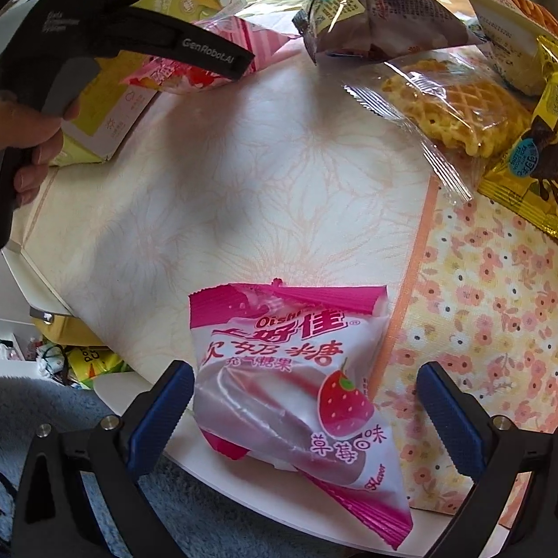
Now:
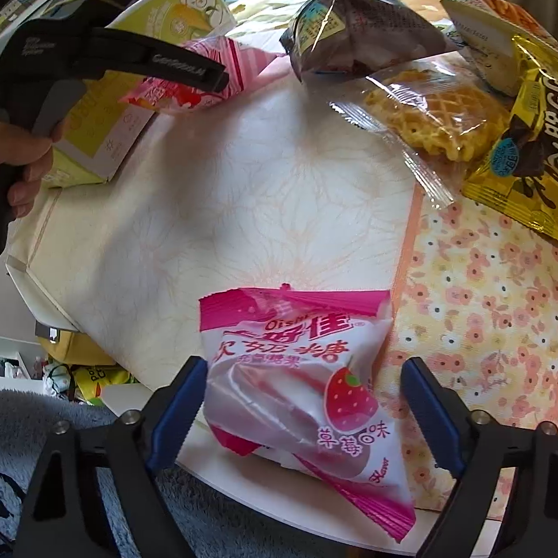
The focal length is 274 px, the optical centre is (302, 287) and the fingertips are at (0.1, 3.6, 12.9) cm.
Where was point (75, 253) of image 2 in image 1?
[70, 235]
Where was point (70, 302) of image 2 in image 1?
[64, 285]
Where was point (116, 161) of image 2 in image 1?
[116, 140]
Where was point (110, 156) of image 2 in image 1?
[110, 135]
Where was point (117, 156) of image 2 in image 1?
[117, 135]
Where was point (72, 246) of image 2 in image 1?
[67, 231]
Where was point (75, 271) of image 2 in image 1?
[70, 253]
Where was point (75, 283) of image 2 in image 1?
[70, 266]
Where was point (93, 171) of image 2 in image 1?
[91, 150]
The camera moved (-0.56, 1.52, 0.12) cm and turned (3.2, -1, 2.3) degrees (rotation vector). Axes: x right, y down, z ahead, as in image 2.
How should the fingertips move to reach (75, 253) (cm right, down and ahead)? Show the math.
In image 1: (70, 235)
Lens distortion: too large to triangulate
Depth ~ 20.1 cm
Right of the camera ~ -22.7 cm
Down from the camera ~ -3.4 cm
Offset = (right, down, depth) - fingertips = (-22.7, -3.4, 20.1) - (0.1, 3.6, 12.9) = (-22.8, -7.0, 7.2) cm
Is that point where the fingertips would close? no
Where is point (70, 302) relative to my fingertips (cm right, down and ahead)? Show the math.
In image 1: (64, 285)
Lens distortion: too large to triangulate
Depth ~ 18.6 cm
Right of the camera ~ -21.6 cm
Down from the camera ~ 1.4 cm
Offset = (right, down, depth) - fingertips = (-21.6, 1.4, 18.6) - (0.1, 3.6, 12.9) = (-21.7, -2.2, 5.7) cm
Is that point where the fingertips would close? no
